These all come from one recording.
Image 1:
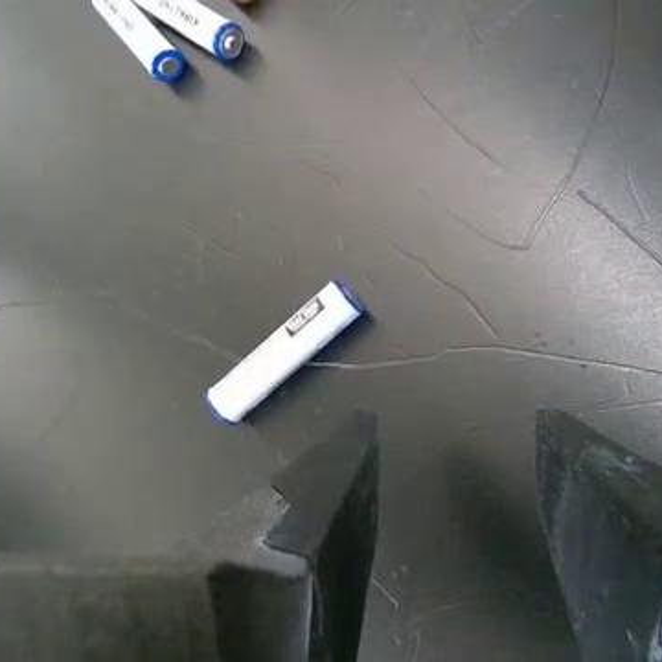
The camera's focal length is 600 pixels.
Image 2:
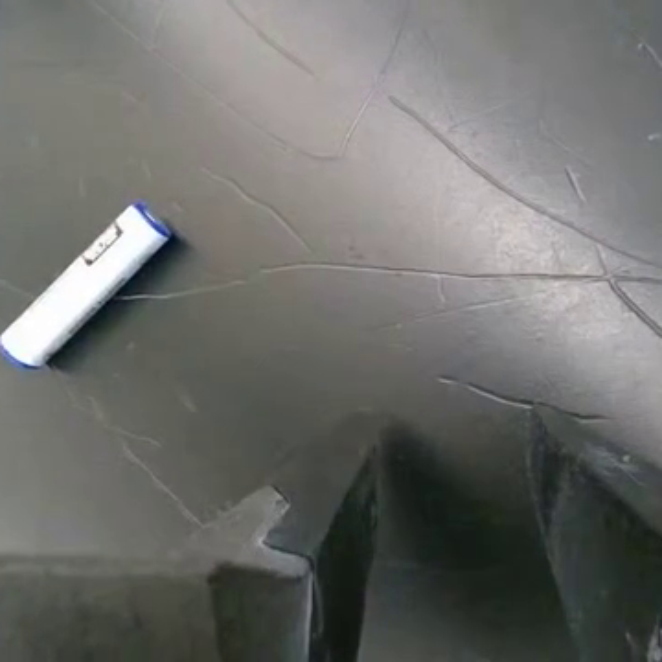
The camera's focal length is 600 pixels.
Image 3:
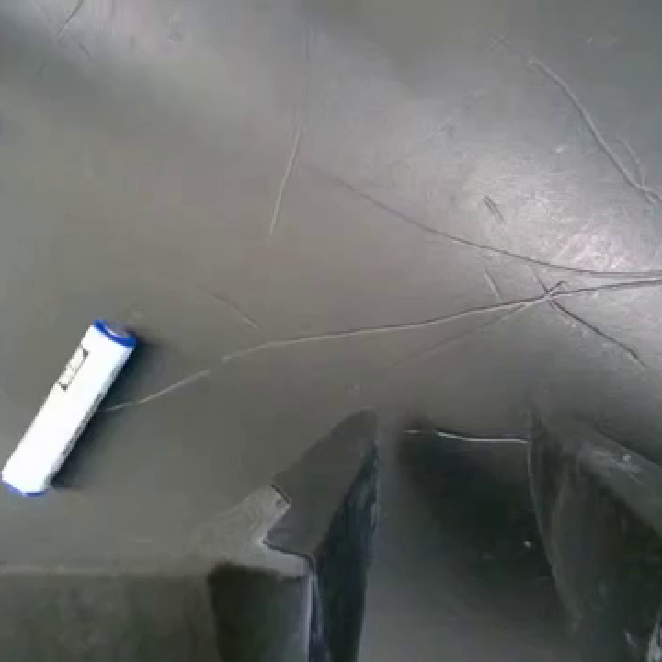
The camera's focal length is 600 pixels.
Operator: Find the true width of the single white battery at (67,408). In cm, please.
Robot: Roughly 1.0 cm.
